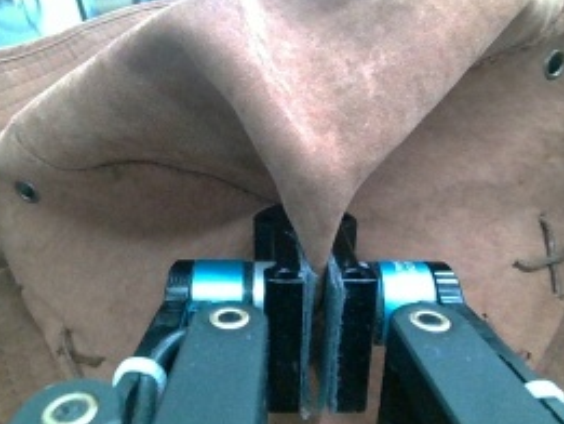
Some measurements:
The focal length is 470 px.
How far is the hat located at x=316, y=180 from where the picture was taken? Give it in centimeters. Answer: 8.7 cm
What's the distance from my viewpoint to the spot at pixel x=234, y=368? Give it in centimeters. Answer: 6.3 cm
Give me the depth of the spot at pixel x=217, y=42. Give it in centimeters. Answer: 8.7 cm
Length of the straight line joining the spot at pixel x=331, y=303 and the hat located at x=316, y=180? Give it in centimeters. Answer: 2.3 cm
I'd like the distance from the camera to the spot at pixel x=459, y=349. Give it in centimeters. Answer: 6.8 cm
